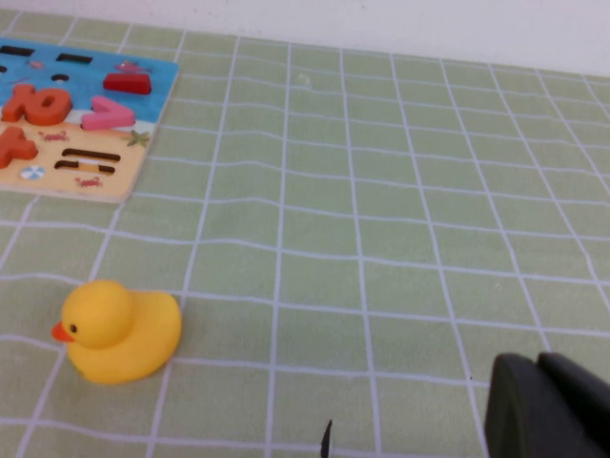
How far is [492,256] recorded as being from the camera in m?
0.39

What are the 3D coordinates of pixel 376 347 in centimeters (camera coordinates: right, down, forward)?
(4.5, 6.4, 32.6)

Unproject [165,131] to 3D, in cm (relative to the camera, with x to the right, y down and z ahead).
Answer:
(-10.1, -8.0, 44.3)

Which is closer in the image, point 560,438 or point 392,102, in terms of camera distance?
point 560,438

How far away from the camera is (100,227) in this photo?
36.0 centimetres

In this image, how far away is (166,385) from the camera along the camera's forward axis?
29.0cm

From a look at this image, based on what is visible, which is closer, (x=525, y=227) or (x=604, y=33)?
(x=525, y=227)

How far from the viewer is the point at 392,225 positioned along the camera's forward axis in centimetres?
40.1

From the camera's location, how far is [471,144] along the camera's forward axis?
0.49 meters

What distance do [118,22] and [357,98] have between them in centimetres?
24.1

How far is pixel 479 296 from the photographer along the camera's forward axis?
36.6 cm

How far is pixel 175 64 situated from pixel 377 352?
0.32 m

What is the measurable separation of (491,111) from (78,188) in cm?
37.0

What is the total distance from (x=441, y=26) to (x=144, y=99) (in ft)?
1.01

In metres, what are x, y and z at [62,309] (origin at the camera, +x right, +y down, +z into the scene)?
(-0.119, 0.038, 0.293)

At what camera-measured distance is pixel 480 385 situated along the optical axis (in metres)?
0.32

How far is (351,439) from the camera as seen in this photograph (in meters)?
0.29

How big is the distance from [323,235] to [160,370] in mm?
143

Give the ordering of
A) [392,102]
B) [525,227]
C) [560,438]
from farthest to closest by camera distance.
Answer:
[392,102]
[525,227]
[560,438]

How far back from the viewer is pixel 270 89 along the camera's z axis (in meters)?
0.51

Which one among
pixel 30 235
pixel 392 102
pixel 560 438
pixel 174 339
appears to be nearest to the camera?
pixel 560 438

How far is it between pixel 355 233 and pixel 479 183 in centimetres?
12.7

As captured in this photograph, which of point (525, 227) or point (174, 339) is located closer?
point (174, 339)
